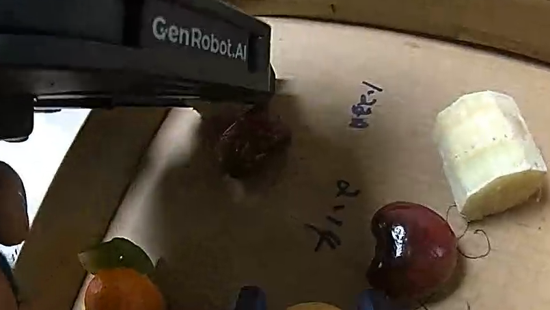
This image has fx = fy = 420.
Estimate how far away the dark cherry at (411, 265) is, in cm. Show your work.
Actual size ≈ 3.0 cm
Edge pixels: (409, 301), (416, 203)
Apparent size = √((416 - 409)² + (301 - 203)²) = 98 px
Depth = focal length · actual size / apparent size = 420 · 3.0 / 98 = 12.9 cm
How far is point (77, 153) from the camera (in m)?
0.167
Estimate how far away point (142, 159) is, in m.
0.196
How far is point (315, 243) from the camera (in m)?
0.150
